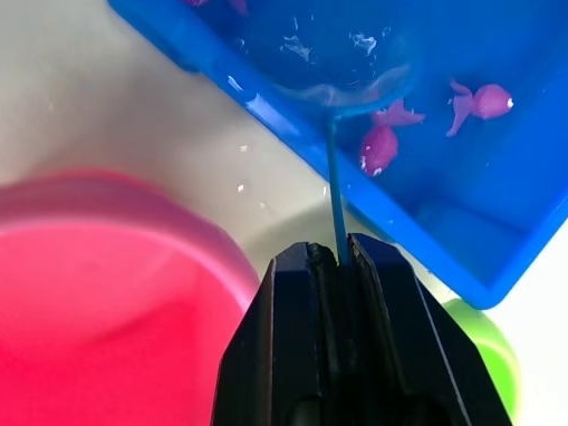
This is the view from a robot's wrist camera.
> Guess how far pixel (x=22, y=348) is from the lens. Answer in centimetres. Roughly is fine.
19 centimeters or so.
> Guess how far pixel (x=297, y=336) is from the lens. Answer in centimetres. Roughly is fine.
6 centimeters or so.
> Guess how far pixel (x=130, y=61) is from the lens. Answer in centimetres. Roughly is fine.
19 centimeters or so.
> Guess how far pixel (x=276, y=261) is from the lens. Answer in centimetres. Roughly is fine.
8 centimeters or so.
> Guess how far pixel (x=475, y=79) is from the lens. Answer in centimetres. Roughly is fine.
22 centimeters or so.
